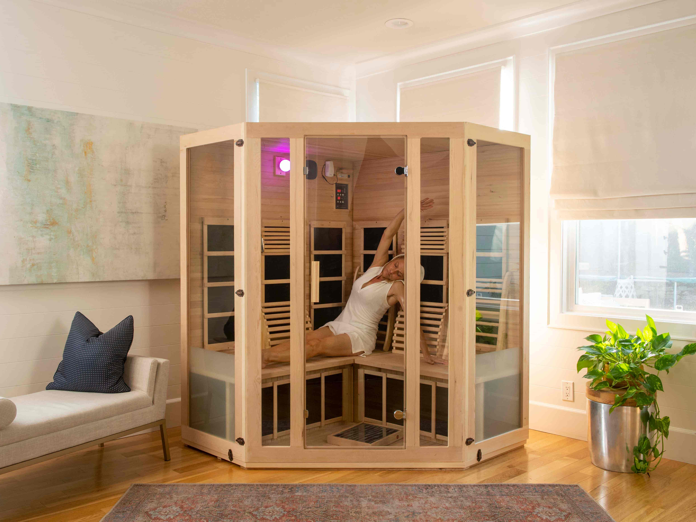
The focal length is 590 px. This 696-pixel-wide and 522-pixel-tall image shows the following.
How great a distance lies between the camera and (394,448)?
10.8ft

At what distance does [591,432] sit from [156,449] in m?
2.59

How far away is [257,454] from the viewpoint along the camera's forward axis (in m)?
3.28

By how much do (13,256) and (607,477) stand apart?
11.5 feet

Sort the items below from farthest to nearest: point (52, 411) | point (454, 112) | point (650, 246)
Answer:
1. point (454, 112)
2. point (650, 246)
3. point (52, 411)

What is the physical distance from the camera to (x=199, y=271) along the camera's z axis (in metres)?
3.51

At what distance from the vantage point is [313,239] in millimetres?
3255

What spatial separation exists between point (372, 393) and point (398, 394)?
15 cm

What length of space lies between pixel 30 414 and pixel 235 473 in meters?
1.08

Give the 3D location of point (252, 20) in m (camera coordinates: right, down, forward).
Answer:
(-0.65, -1.63, 3.99)

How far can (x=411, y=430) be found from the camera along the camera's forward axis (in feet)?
10.8

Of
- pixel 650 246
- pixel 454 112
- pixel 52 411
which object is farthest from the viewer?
pixel 454 112

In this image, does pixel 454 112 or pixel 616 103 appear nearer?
pixel 616 103

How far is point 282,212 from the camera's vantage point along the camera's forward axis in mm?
3258

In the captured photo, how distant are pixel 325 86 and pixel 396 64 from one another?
0.62m

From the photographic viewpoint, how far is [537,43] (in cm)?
402

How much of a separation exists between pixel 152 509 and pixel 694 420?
297 centimetres

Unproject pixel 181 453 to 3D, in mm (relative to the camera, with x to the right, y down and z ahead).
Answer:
(-1010, 1166, 3574)

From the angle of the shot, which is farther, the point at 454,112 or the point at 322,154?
the point at 454,112

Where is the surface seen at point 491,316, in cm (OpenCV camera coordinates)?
(84, 33, 348)

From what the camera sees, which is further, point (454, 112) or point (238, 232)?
point (454, 112)

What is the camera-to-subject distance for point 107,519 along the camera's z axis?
265cm

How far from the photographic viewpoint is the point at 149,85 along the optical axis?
3892 millimetres
